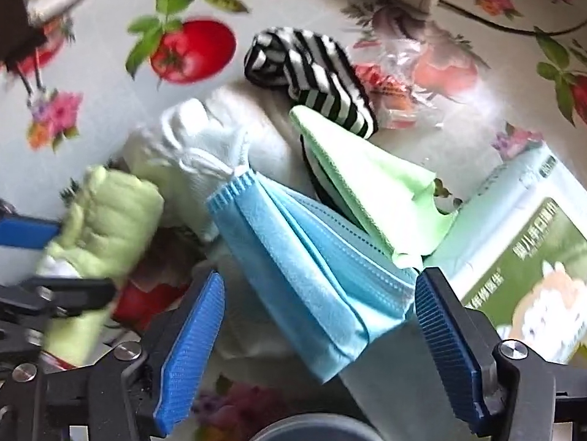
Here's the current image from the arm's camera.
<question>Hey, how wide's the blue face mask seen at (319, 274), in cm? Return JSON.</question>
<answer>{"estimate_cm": 4.5}</answer>
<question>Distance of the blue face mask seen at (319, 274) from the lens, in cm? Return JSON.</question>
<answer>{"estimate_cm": 13.1}</answer>
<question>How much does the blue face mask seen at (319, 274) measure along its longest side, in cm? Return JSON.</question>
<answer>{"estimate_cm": 8.0}</answer>
